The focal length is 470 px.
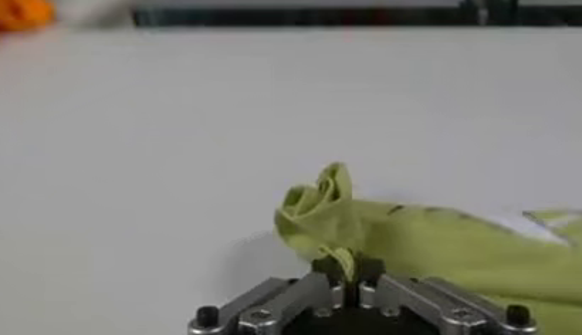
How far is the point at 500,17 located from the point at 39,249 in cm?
93.2

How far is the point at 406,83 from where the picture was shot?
1.429ft

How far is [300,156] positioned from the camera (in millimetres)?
341

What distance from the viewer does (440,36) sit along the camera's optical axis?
0.535 meters

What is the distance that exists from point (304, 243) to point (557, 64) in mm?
358

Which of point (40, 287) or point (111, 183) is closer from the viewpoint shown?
point (40, 287)

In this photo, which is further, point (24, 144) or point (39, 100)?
point (39, 100)

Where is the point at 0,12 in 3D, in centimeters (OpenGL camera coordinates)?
(-37.9, 20.4, -62.6)

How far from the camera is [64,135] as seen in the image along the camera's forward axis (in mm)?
383

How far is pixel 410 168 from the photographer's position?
322mm

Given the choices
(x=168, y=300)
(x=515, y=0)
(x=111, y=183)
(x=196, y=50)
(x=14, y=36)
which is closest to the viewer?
(x=168, y=300)

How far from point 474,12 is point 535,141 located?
2.317 feet

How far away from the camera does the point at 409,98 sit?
40.8cm

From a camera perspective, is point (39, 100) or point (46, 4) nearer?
point (39, 100)

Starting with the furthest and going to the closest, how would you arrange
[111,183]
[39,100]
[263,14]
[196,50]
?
[263,14] → [196,50] → [39,100] → [111,183]

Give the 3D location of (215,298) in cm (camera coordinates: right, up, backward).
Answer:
(-3.7, -6.5, -23.8)

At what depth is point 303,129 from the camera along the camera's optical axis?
1.220ft

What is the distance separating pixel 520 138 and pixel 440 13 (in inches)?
35.19

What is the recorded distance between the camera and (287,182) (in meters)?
0.315

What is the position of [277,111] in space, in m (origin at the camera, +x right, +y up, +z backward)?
(-0.011, 0.048, -0.399)

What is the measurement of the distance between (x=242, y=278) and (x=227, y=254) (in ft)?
0.067

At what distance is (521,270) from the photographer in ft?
0.801

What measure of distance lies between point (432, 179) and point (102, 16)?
60.2 centimetres
